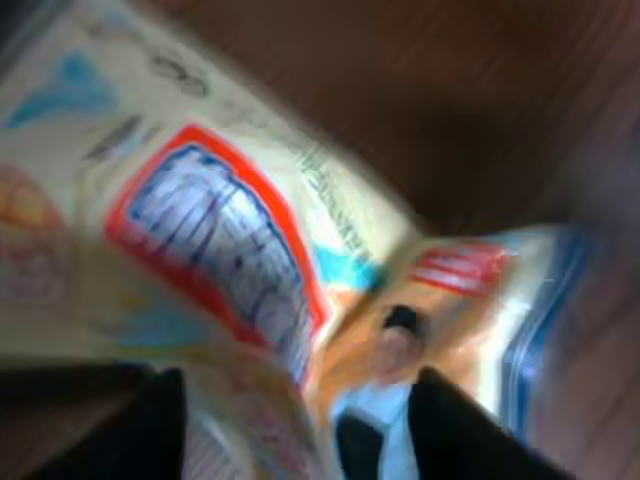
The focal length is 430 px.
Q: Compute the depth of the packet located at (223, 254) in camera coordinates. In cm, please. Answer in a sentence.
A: The packet located at (223, 254) is at a depth of 11.0 cm.
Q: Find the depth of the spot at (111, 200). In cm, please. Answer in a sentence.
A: The range from the camera to the spot at (111, 200) is 9.7 cm.
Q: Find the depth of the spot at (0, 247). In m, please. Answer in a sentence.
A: The distance between the lens and the spot at (0, 247) is 0.097 m.
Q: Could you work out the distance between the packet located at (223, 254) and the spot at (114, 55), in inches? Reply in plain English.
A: Straight-line distance, the packet located at (223, 254) to the spot at (114, 55): 2.7 in.
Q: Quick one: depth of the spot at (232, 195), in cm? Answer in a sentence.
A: The depth of the spot at (232, 195) is 11.4 cm.
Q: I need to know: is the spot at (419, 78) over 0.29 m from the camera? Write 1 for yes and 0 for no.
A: 0
